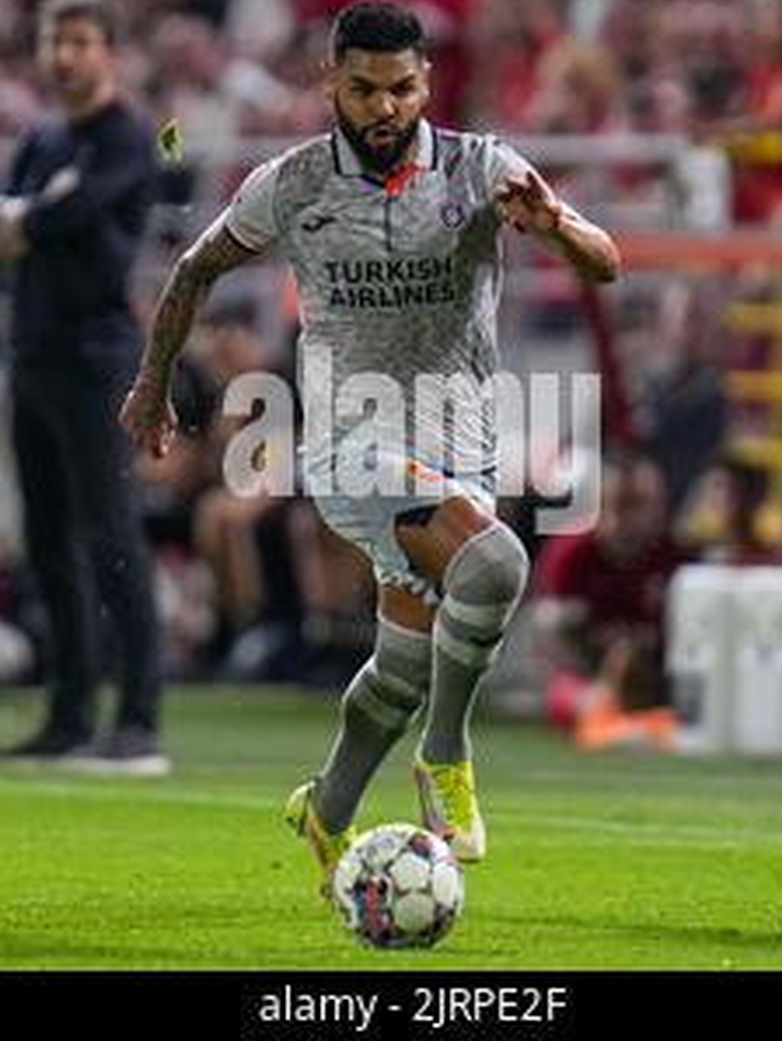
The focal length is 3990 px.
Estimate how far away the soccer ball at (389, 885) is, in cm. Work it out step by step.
Edge pixels: (331, 885), (465, 885)
True size ≈ 29.2 cm
Apparent size = 465 - 331 = 134 px
Depth = focal length × true size / apparent size = 3990 × 29.2 / 134 = 869.5 cm
